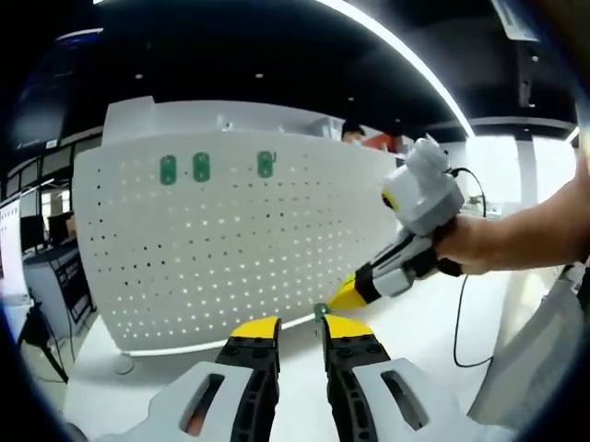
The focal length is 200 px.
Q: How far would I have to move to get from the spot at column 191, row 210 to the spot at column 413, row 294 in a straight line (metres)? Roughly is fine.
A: 0.54 m
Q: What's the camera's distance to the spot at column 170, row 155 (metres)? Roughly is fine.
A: 0.23 m
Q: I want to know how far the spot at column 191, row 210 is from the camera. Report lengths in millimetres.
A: 259 mm
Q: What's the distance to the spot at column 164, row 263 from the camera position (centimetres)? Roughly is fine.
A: 24 cm
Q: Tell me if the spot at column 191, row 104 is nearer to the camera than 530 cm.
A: yep
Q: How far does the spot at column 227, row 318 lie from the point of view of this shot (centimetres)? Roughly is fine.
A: 30 cm
